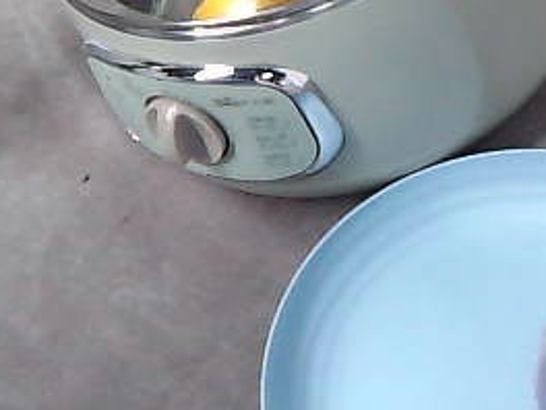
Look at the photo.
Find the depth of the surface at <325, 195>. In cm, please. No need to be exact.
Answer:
44cm
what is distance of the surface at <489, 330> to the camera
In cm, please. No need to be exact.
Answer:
40cm
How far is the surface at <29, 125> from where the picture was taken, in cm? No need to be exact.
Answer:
56cm
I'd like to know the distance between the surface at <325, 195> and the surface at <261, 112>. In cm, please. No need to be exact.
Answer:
8cm
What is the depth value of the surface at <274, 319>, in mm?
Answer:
405mm
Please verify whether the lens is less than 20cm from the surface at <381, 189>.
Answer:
no
